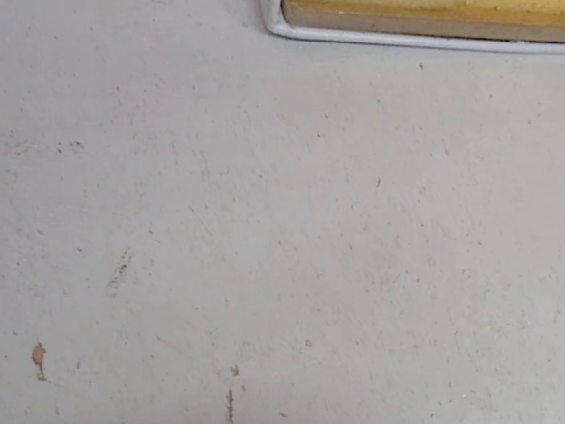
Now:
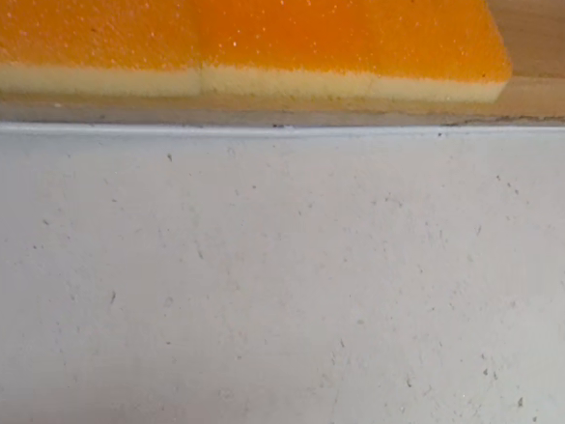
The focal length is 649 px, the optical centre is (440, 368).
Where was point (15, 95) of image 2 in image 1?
[310, 1]
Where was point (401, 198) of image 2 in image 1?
out of view
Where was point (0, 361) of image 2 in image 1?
[293, 226]
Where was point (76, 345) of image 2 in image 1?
[350, 219]
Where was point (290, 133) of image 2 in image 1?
[522, 49]
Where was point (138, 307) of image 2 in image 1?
[398, 192]
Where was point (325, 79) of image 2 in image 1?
out of view
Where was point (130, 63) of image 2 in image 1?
out of view
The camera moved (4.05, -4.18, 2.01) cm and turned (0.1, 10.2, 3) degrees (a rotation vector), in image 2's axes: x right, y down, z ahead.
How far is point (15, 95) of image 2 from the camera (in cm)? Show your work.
Match in image 1: (310, 1)
Lens distortion: small, but non-square pixels can throw off triangulation
Estimated depth ~ 21.3 cm
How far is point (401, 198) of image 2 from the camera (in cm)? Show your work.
Match in image 1: out of view, so can't triangulate
Estimated depth ~ 29.1 cm
